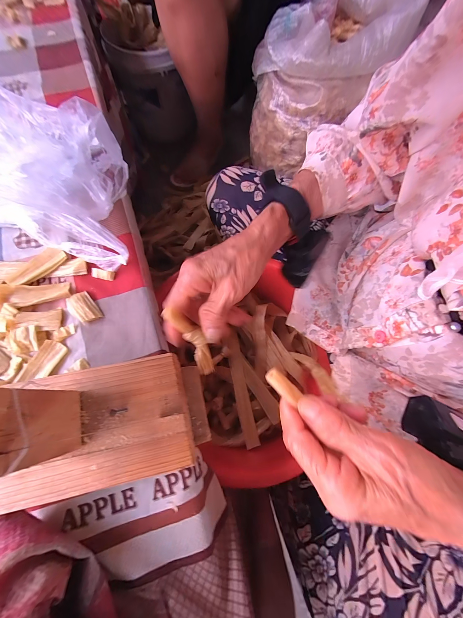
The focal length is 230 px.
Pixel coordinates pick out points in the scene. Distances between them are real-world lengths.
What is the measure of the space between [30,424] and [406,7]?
0.809m

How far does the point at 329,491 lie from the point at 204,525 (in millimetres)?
123

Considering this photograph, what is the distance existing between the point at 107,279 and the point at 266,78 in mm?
597

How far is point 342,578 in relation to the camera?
8.21 inches

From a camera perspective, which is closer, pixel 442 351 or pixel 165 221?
pixel 442 351

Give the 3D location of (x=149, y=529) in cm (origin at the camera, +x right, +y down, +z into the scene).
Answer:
(-6.8, 18.2, 19.0)

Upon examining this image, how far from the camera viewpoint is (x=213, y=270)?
0.198m

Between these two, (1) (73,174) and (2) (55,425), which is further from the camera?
(1) (73,174)

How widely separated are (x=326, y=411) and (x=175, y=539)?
16.5cm

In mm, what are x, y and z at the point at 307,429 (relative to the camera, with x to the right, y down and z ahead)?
(53, 83, 159)

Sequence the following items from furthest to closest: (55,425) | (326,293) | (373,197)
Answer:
1. (326,293)
2. (373,197)
3. (55,425)

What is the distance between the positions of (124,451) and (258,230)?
0.209 m

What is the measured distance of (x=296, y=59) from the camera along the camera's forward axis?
46.1 centimetres

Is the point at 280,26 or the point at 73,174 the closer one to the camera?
the point at 73,174

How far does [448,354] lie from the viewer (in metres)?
0.211

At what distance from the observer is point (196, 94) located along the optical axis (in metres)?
0.652

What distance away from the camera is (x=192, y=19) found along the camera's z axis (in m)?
0.446

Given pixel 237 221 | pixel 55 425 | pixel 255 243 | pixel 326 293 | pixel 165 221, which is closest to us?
pixel 55 425

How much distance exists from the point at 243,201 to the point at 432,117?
0.221 m

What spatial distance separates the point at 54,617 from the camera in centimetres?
15.0

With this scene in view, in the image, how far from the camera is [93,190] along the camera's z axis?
246 mm

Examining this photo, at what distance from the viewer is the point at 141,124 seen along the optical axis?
0.808 metres

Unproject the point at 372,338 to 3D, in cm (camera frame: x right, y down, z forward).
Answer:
(16.1, 3.4, 26.4)
